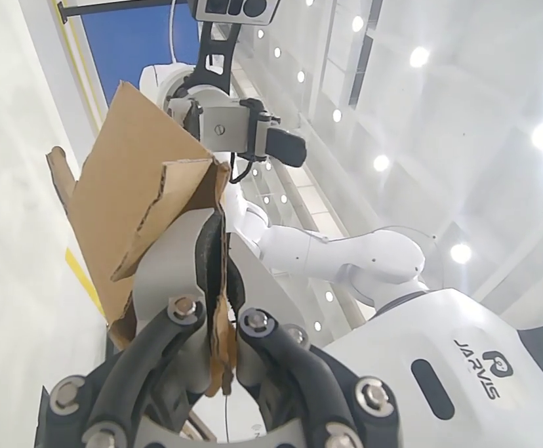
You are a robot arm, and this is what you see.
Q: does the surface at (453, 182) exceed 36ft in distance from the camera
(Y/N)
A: N.
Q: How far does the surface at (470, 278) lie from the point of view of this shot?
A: The camera is 14.6ft from the surface at (470, 278).
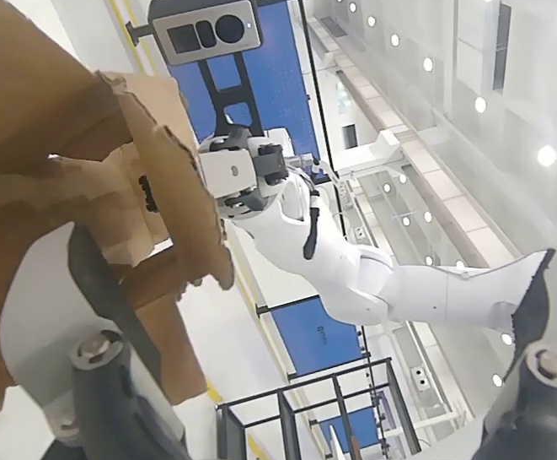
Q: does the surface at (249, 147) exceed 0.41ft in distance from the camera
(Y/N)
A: Y.
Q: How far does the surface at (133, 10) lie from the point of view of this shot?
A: The camera is 8.8ft from the surface at (133, 10).
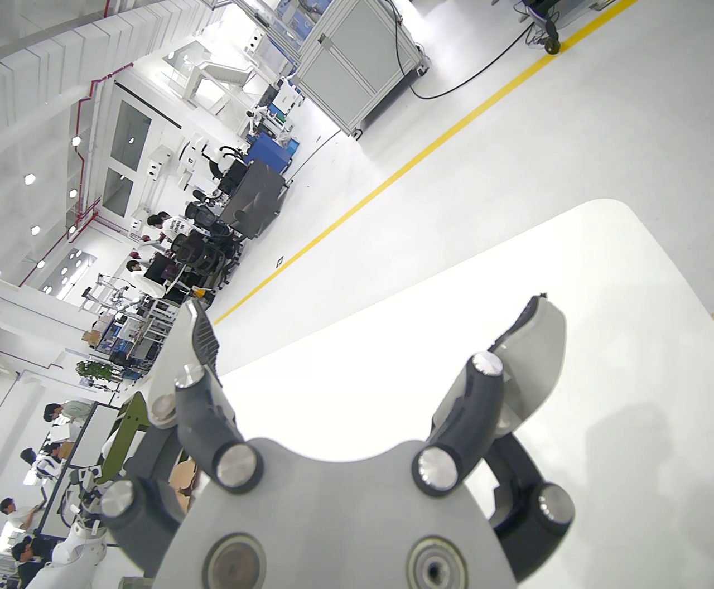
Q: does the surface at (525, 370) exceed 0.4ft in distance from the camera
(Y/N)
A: N.
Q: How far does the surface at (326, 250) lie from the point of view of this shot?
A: The camera is 7.1ft from the surface at (326, 250).
